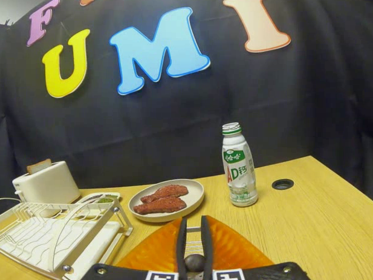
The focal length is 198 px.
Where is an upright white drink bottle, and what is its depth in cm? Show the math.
Pixel: (241, 165)
Opposite edges: (222, 168), (253, 162)
Size in the image = √((253 - 222)² + (168 - 162)²) = 32 px
Real size ≈ 6.2 cm
Depth = focal length · real size / size in the image = 198 · 6.2 / 32 = 38.4 cm
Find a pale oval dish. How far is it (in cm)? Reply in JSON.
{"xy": [190, 194], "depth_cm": 51.5}
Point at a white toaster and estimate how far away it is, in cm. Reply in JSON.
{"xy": [47, 184], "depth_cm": 49.6}
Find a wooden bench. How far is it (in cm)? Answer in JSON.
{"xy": [336, 229], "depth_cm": 22.9}
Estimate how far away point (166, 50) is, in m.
0.618
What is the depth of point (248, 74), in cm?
59.3
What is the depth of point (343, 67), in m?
0.520
